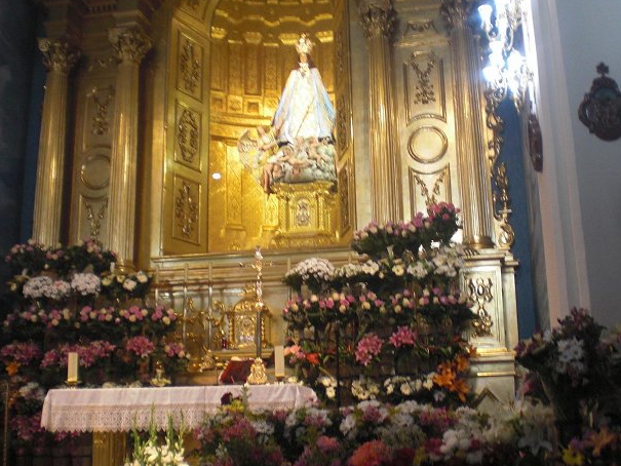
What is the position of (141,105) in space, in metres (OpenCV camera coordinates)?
(-2.14, -1.62, 10.42)

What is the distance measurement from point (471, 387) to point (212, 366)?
2.68 m

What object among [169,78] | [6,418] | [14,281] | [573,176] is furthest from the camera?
[169,78]

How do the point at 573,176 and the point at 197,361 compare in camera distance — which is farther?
the point at 197,361

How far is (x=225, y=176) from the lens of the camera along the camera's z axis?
11.1 meters

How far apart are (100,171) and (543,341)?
24.8 feet

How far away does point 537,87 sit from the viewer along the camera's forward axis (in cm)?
658

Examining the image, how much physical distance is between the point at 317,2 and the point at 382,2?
1.96 metres

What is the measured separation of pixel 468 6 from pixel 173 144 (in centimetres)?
396

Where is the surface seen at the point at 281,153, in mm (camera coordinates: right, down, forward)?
(-361, -1001, 10333)

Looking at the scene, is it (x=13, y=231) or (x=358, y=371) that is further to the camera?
(x=13, y=231)

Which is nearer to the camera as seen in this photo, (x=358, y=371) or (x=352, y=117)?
(x=358, y=371)

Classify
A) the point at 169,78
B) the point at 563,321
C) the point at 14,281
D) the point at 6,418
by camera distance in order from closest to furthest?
the point at 563,321
the point at 6,418
the point at 14,281
the point at 169,78

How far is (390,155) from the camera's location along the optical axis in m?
9.29

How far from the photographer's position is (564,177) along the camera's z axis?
5.89 meters

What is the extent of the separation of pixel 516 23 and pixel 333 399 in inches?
145

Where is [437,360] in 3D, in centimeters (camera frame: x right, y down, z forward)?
(116, 117, 749)

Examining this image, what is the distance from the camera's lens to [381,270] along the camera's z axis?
306 inches

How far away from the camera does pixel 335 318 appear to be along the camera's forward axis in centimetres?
763

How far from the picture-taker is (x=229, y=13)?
1152 centimetres

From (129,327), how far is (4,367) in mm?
1684

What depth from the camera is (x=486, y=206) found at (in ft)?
29.6

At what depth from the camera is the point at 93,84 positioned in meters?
10.6
